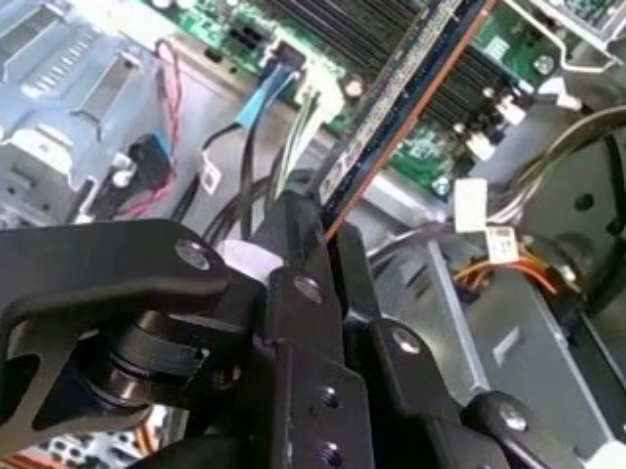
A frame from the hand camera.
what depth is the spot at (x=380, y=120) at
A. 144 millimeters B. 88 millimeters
A

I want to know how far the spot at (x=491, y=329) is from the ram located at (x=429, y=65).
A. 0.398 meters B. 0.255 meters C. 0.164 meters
B

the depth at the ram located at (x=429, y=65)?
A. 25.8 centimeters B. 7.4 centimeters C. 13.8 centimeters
C

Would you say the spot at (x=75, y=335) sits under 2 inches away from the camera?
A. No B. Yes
A

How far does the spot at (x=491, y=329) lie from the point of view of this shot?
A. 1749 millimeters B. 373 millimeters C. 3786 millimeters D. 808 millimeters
B

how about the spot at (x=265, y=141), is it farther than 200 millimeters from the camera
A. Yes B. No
A

